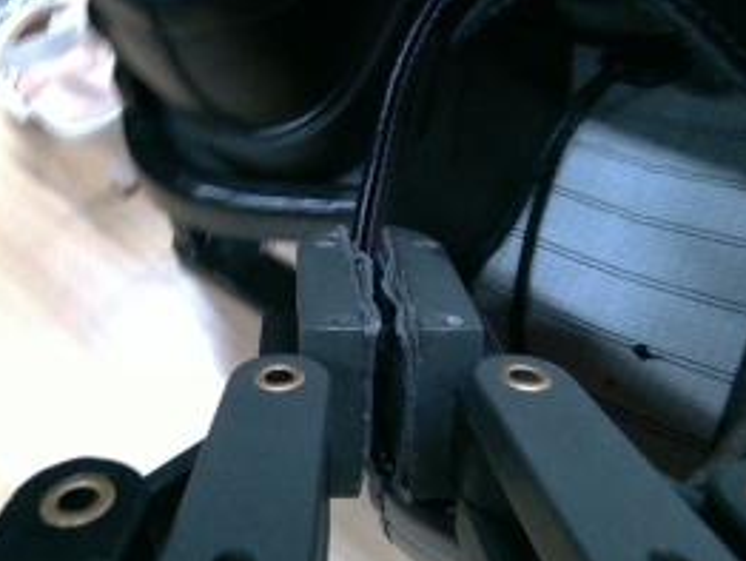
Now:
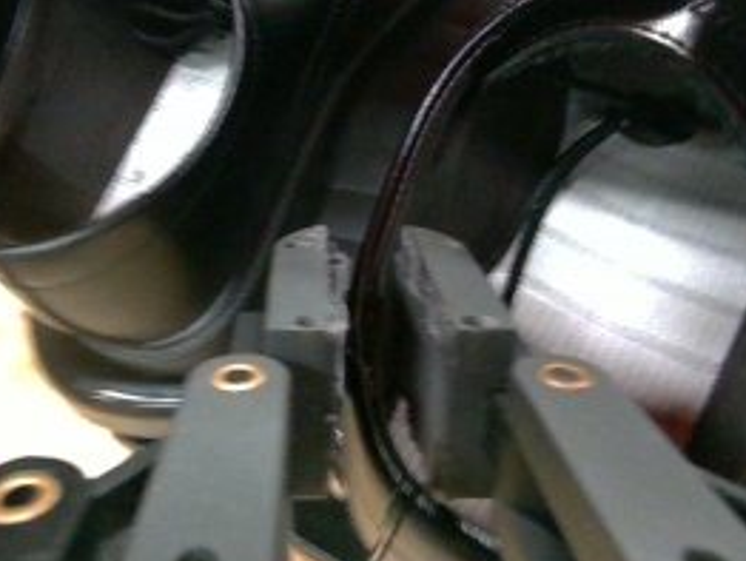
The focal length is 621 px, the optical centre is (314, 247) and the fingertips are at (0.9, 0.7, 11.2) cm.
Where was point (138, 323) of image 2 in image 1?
[251, 103]
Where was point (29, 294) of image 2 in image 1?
[166, 46]
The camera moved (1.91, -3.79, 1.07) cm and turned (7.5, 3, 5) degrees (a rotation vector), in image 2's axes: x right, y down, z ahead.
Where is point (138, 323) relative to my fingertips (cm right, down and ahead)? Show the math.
Same point in image 1: (251, 103)
Lens distortion: small
Corrected for the turn = (251, 103) rotated by (-7.5, -3, -5) degrees = (211, 193)
Parallax in y = 193 - 323 = -130 px
Pixels from centre = 193 - 247 = -54 px
Depth = (focal length × move down - pixels from centre × move ahead) / parallax = (621 × (-3.79) - (-54) × 1.07) / (-130) = (-2353.59 - (-57.78)) / (-130) = -2295.81 / (-130) = 17.7 cm
Right of the camera = (x - centre x) × depth / focal length = (138 - 314) × 17.7 / 621 = -5.0 cm
Down from the camera = (y - centre y) × depth / focal length = (323 - 247) × 17.7 / 621 = 2.2 cm
Offset = (right, down, depth) - fingertips = (-5.0, 2.2, 17.7) - (0.9, 0.7, 11.2) = (-5.9, 1.5, 6.5) cm
Is that point where the fingertips would close? no
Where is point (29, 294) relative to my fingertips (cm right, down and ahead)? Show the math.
Same point in image 1: (166, 46)
Lens distortion: small
Corrected for the turn = (166, 46) rotated by (-7.5, -3, -5) degrees = (123, 145)
Parallax in y = 145 - 294 = -149 px
Pixels from centre = 145 - 247 = -102 px
Depth = (focal length × move down - pixels from centre × move ahead) / parallax = (621 × (-3.79) - (-102) × 1.07) / (-149) = (-2353.59 - (-109.14)) / (-149) = -2244.45 / (-149) = 15.1 cm
Right of the camera = (x - centre x) × depth / focal length = (29 - 314) × 15.1 / 621 = -6.9 cm
Down from the camera = (y - centre y) × depth / focal length = (294 - 247) × 15.1 / 621 = 1.1 cm
Offset = (right, down, depth) - fingertips = (-6.9, 1.1, 15.1) - (0.9, 0.7, 11.2) = (-7.8, 0.4, 3.9) cm
Is that point where the fingertips would close? no
